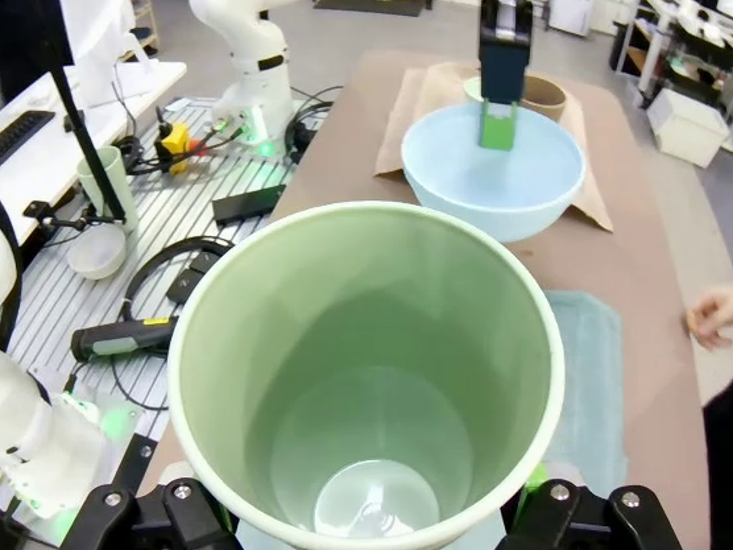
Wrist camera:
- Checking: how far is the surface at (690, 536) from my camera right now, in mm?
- 364 millimeters.
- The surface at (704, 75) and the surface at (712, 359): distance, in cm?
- 187.0 centimeters.
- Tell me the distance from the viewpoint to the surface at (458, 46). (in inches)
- 120.8 inches.
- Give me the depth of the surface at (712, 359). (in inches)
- 58.0 inches.
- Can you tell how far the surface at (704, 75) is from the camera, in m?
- 2.227 meters.
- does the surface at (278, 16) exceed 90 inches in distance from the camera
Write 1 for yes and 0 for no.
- 1
